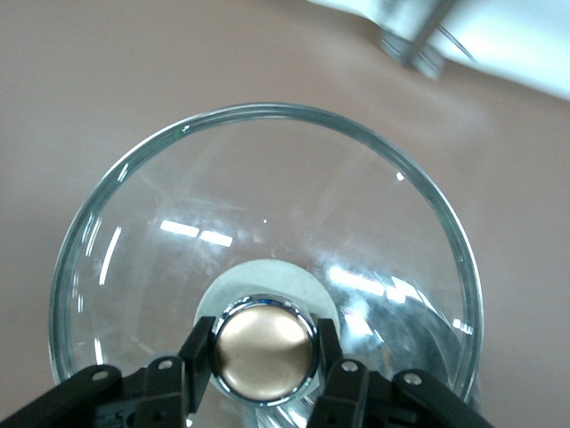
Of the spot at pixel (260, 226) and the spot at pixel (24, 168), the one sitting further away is the spot at pixel (24, 168).
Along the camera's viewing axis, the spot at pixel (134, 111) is 0.493 metres out.
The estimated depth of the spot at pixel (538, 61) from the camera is 0.482 metres.
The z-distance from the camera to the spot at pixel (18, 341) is 0.463 metres.
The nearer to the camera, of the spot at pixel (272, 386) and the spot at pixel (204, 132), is the spot at pixel (272, 386).
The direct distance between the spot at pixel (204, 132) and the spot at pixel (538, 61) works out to 0.517 metres.
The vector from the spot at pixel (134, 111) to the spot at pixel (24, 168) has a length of 0.172 metres.
